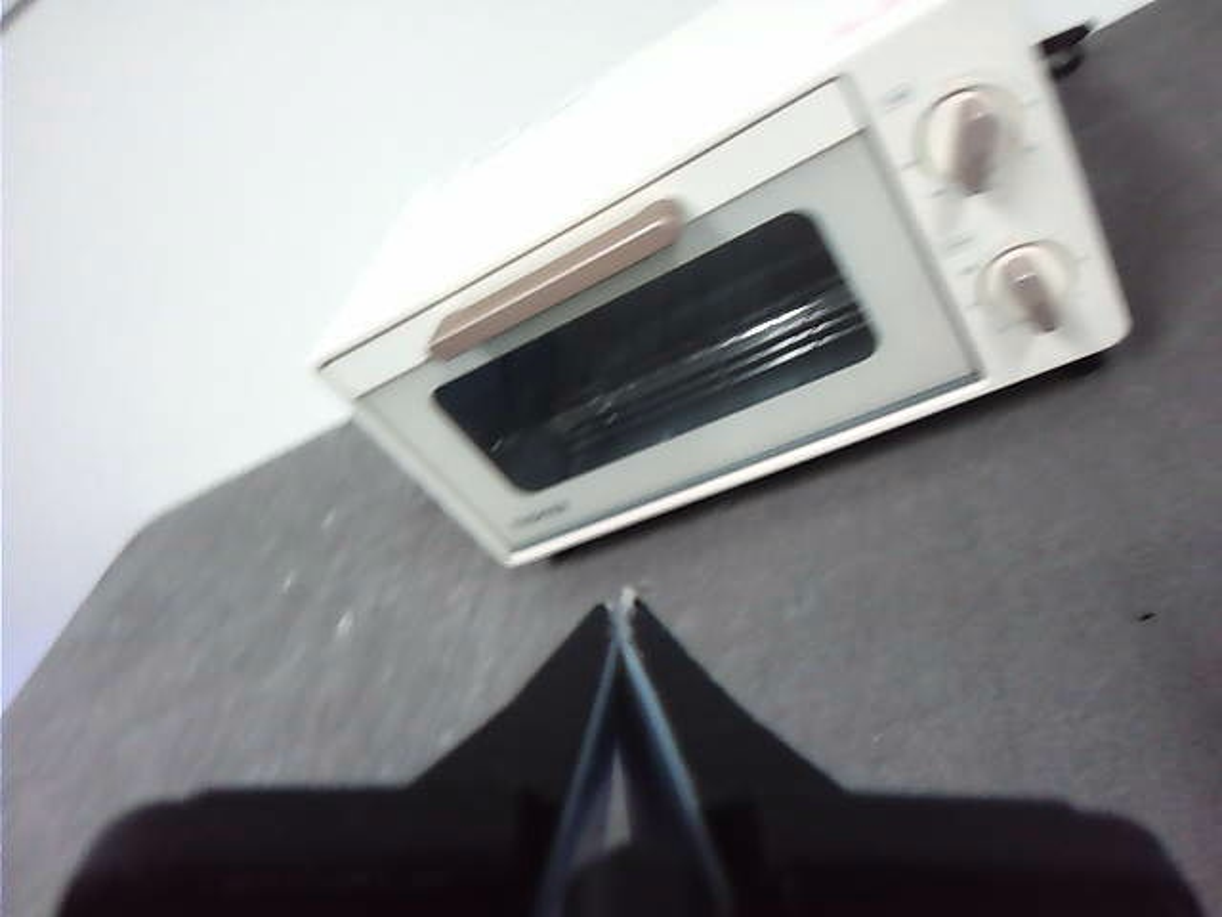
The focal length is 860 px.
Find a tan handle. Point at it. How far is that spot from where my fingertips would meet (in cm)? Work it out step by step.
Where the fingertips would meet: at (625, 621), depth ≈ 13.4 cm
Tan handle: at (652, 230), depth ≈ 35.0 cm
Ahead = object depth − fingertip depth = 35.0 − 13.4 = 21.6 cm
Right of the fingertips ≈ 1.1 cm
Down from the fingertips ≈ -11.8 cm
Straight-line distance = √(ahead² + right² + down²) = √(21.6² + 1.1² + (-11.8)²) = 24.6 cm
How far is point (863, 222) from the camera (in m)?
0.366
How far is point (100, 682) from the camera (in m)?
0.803
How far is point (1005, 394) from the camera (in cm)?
44.4
